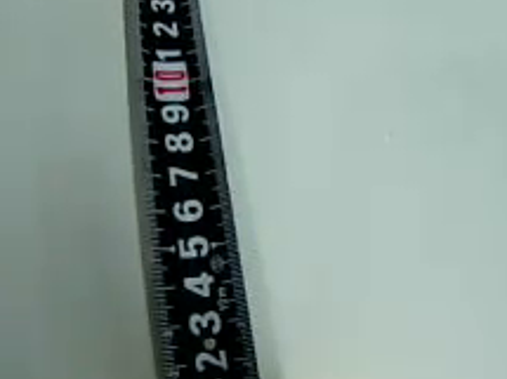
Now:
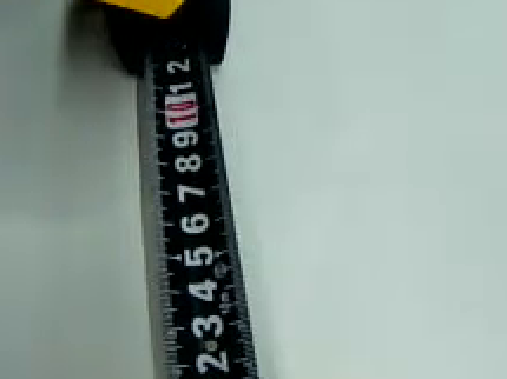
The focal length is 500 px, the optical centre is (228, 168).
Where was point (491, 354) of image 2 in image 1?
[416, 37]
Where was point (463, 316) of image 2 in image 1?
[386, 6]
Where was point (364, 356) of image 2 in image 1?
[299, 26]
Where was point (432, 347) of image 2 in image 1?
[360, 24]
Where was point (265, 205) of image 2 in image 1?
out of view
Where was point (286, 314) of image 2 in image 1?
out of view
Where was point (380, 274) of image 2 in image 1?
out of view
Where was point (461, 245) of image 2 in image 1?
out of view
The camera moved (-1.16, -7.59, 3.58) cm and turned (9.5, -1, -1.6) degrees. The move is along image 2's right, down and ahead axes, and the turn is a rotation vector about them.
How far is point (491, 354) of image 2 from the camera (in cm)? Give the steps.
Match in image 1: (416, 37)
Lens distortion: too large to triangulate
Depth by eye ≈ 13.4 cm
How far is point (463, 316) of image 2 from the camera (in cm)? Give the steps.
Match in image 1: (386, 6)
Lens distortion: too large to triangulate
Depth by eye ≈ 14.0 cm
